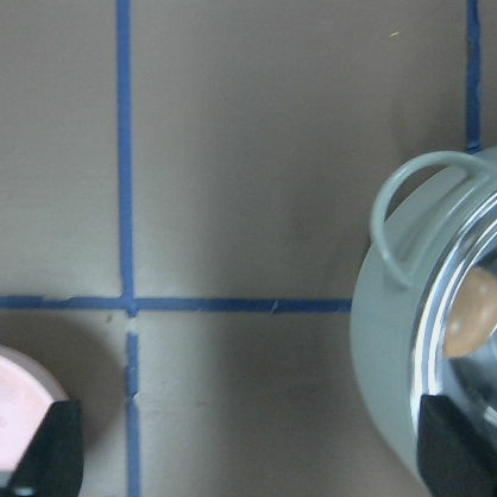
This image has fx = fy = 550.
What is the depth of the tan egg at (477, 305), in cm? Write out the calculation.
Real span ≈ 5.2 cm
Opposite edges: (458, 357), (491, 272)
Span in the image = √((491 − 458)² + (357 − 272)²) = 91 px
Distance from the camera = focal length × real span ÷ span in the image = 550 × 5.2 ÷ 91 = 31.4 cm
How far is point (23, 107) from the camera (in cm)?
39.9
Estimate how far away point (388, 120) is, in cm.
38.6
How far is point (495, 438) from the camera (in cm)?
33.0
